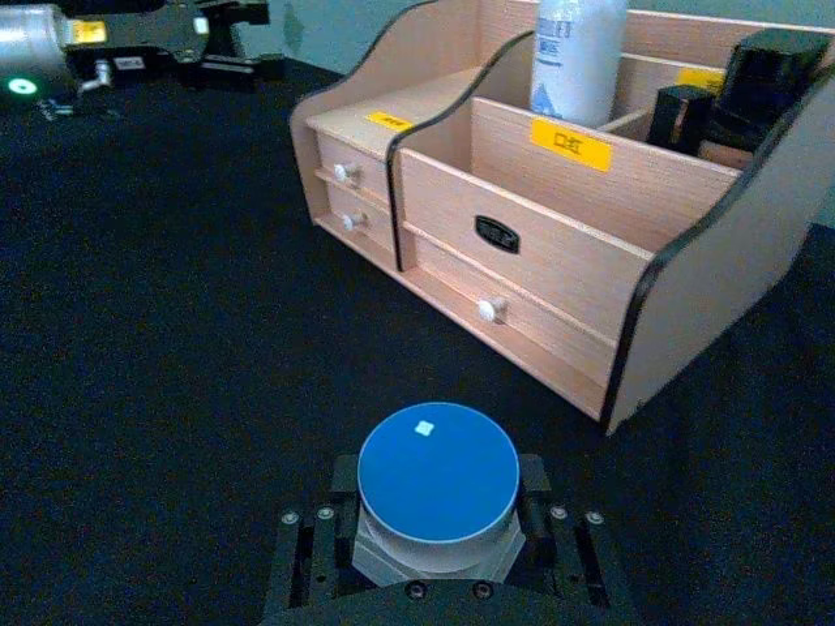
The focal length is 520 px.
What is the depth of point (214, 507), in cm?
22.7
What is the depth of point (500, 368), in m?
0.278
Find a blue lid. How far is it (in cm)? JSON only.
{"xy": [439, 463], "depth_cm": 14.8}
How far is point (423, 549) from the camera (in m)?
0.137
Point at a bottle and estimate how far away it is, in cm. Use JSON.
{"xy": [578, 31], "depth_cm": 24.6}
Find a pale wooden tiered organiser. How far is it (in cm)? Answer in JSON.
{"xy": [666, 281], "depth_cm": 19.0}
